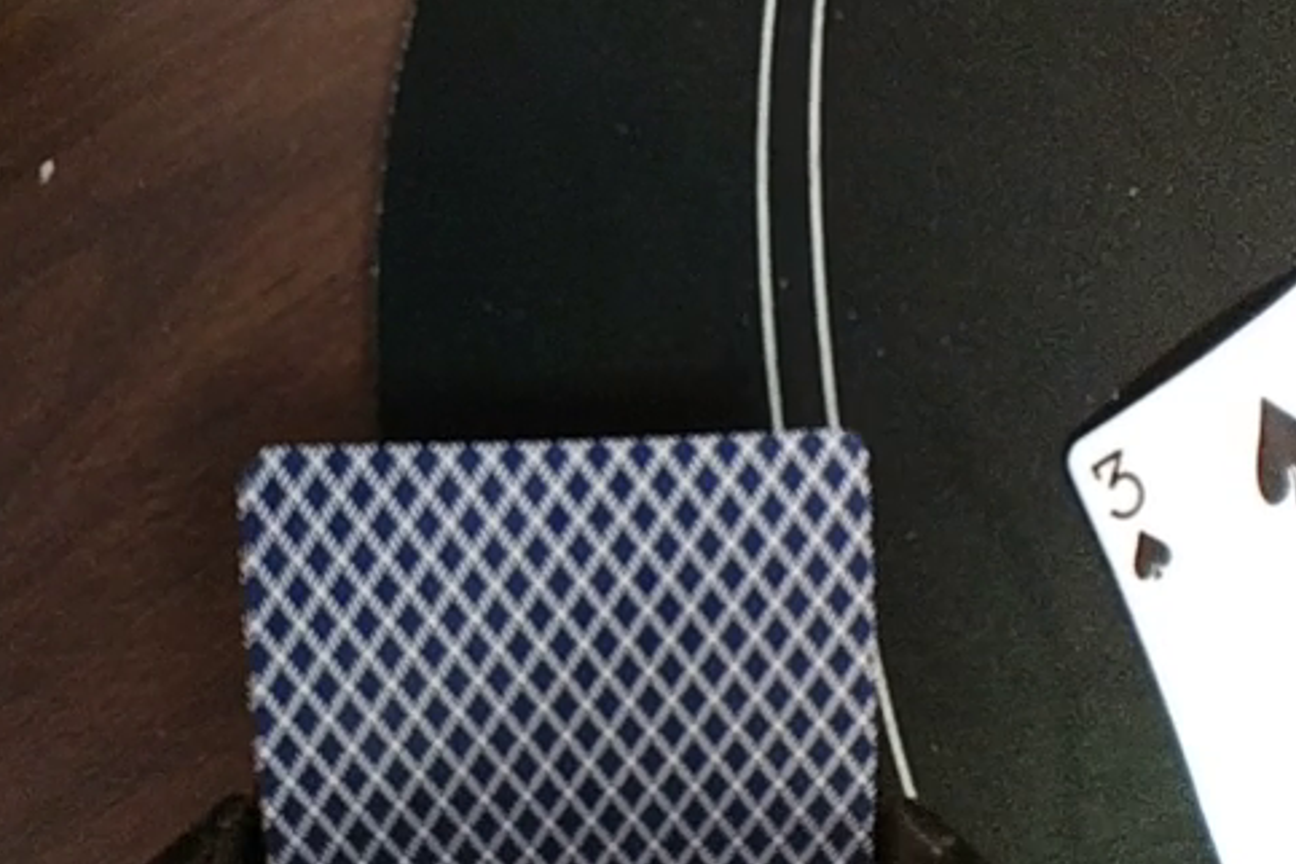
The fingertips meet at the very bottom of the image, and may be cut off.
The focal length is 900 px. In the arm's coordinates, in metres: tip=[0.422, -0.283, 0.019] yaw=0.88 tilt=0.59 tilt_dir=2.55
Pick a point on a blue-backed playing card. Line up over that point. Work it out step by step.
Blue-backed playing card: pixel (554, 709)
Where the gripper would land: (572, 855)
Gap right in the image ≈ 0.000 m
Gap up in the image ≈ 0.021 m
Image right, in the arm's axes = (cos(yaw), sin(yaw)) = (cos(0.88), sin(0.88)) = (0.637, 0.771)
Image up, in the arm's axes = (-sin(yaw), cos(yaw)) = (-0.771, 0.637)
Move = gap right × image right + gap up × image up = 0.000 × (0.637, 0.771) + 0.021 × (-0.771, 0.637) = (-0.016, 0.013) m
Target = tip + move = (0.422, -0.283) + (-0.016, 0.013) = (0.406, -0.270) m
Length of the move = √((-0.016)² + 0.013²) = 0.021 m
Lined up before moving (within 0.02 m)? 0.021 ≥ 0.02, so no
